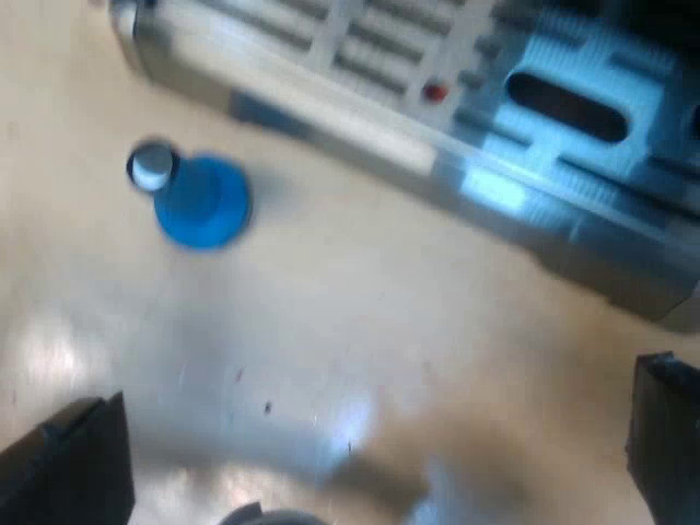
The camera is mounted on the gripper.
* **line length the blue tamper seen at (199,199) to the point at (429,493):** 18 cm
* **3D dist the pale wooden table seen at (361,317) to the coffee machine seen at (438,120):** 11 cm
* **the coffee machine seen at (438,120) compared to the pale wooden table seen at (361,317), nearer:** the coffee machine
* **the blue tamper seen at (199,199) depth estimate:** 33 cm
* **camera range to the point at (429,493):** 33 cm
* **less depth (the point at (633,214) vs the point at (228,424)):** the point at (633,214)
